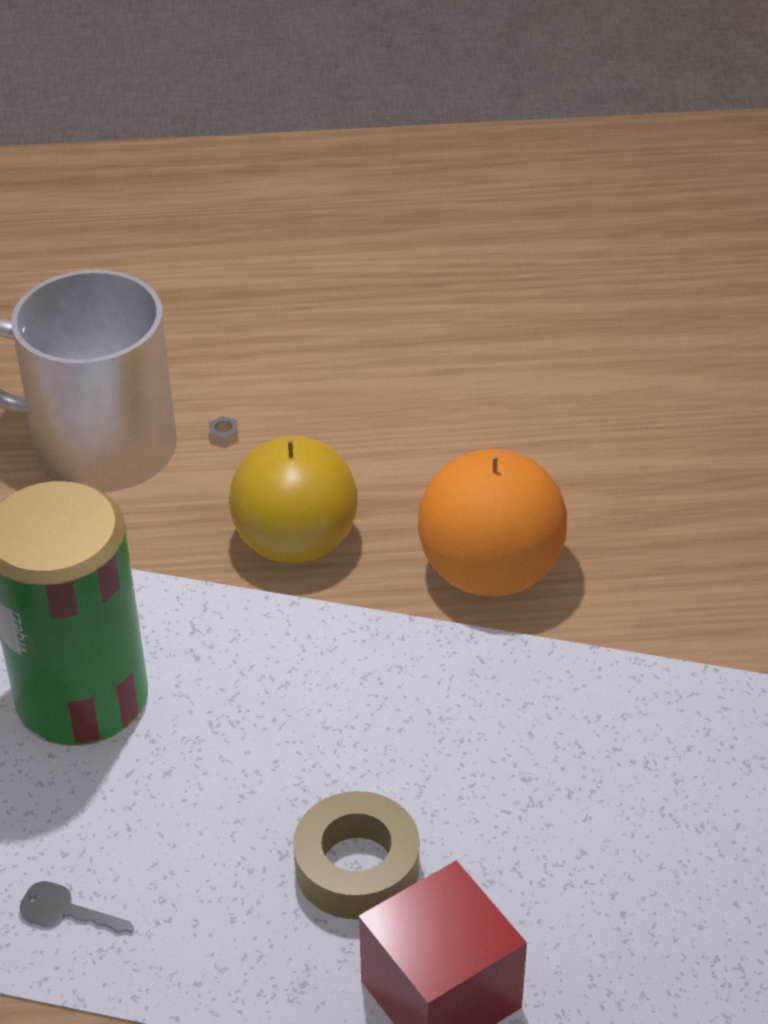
Operator: What's the depth to the can seen at <69, 614> (centimetres)? Number only.
Robot: 86
Operator: Find the distance between the key seen at <62, 906> and the spot at <39, 512>. (in centimetres) Number only.
Robot: 18
Operator: What's the z-distance of the spot at <322, 321> from the camera (centimetres)? Number only.
Robot: 117
Operator: Does the nut seen at <226, 429> or the key seen at <62, 906> sit farther from the camera?
Robot: nut
Operator: Find which of the spot at <3, 484> and the spot at <39, 512> lies farther from the camera.
Robot: spot at <3, 484>
Operator: Estimate the camera's range to the spot at <339, 458>. (in centimetres) Number only.
Robot: 100
